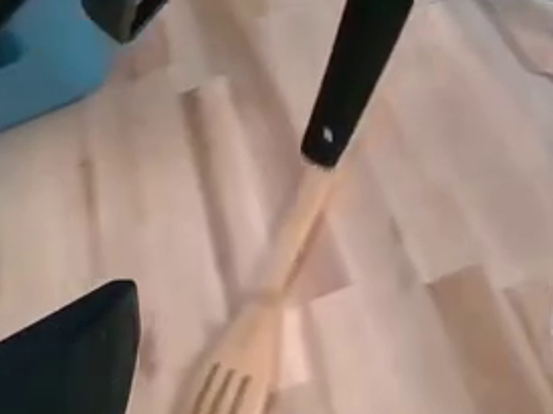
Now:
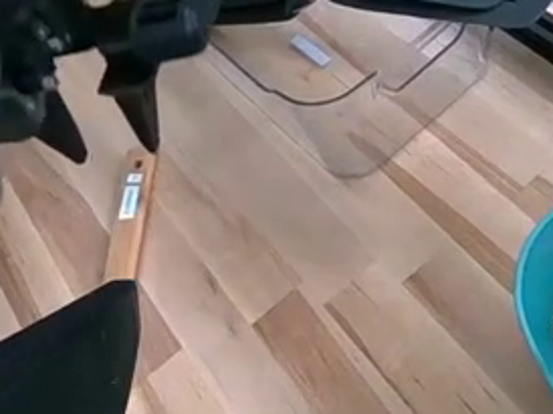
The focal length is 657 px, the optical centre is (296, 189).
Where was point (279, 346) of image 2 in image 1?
[449, 314]
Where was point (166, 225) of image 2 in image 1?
[366, 167]
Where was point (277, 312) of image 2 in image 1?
[456, 281]
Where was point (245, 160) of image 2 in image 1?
[461, 123]
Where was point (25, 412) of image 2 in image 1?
on the gripper
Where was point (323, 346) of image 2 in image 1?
[494, 329]
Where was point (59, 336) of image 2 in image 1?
on the gripper
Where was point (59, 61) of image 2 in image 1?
out of view
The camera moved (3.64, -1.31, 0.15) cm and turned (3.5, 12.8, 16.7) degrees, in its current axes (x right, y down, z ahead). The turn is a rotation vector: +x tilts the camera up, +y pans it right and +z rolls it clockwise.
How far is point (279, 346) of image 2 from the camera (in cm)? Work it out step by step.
In image 1: (449, 314)
Lens distortion: small
Without the rotation = (449, 314) rotated by (-3.5, -12.8, -16.7) degrees = (337, 323)
Disparity in x = 337 − 279 = 58 px
Pixels from centre = 337 − 296 = 41 px
Depth = (focal length × move right − pixels from centre × move ahead) ÷ disparity = (657 × 3.64 − 41 × 0.15) ÷ 58 = (2391.48 − 6.15) ÷ 58 = 2385.33 ÷ 58 = 41.1 cm
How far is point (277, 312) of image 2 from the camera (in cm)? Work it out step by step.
In image 1: (456, 281)
Lens distortion: small
Without the rotation = (456, 281) rotated by (-3.5, -12.8, -16.7) degrees = (334, 290)
Disparity in x = 334 − 277 = 57 px
Pixels from centre = 334 − 296 = 38 px
Depth = (focal length × move right − pixels from centre × move ahead) ÷ disparity = (657 × 3.64 − 38 × 0.15) ÷ 57 = (2391.48 − 5.7) ÷ 57 = 2385.78 ÷ 57 = 41.9 cm
